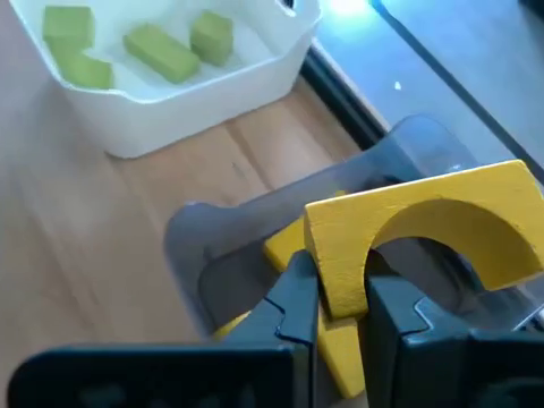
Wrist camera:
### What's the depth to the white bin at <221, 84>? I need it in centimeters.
Around 28 centimeters.

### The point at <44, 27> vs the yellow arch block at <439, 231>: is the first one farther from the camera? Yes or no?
Yes.

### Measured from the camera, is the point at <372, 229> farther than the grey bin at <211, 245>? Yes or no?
No.

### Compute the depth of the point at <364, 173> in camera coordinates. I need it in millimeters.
Around 300 millimeters.

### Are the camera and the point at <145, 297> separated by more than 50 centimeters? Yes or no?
No.

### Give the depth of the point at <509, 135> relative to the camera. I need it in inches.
Around 64 inches.

